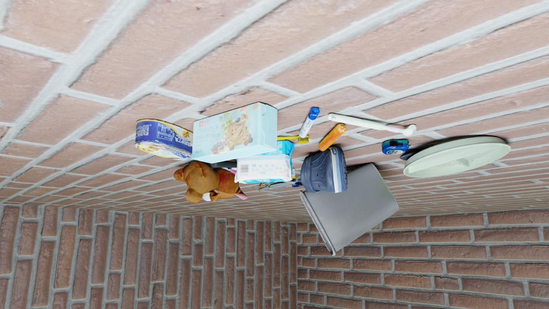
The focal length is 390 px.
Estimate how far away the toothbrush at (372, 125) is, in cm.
72.6
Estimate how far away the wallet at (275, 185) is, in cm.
134.5
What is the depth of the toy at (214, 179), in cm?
112.8
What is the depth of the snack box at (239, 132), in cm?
70.0
